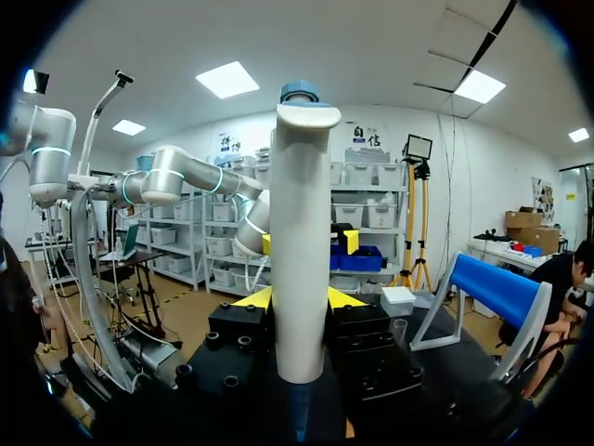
Question: What distance is the spot at (x=168, y=131) from the camera at?
Answer: 293 cm

Question: Tell me the distance between the camera and the spot at (x=439, y=234).
Answer: 213 cm

Question: Could you estimate how far the spot at (x=352, y=172) is from the camera?
Answer: 190 cm

Question: Which object lies further away from the lens, the spot at (x=282, y=60) or the spot at (x=436, y=185)?
Answer: the spot at (x=436, y=185)

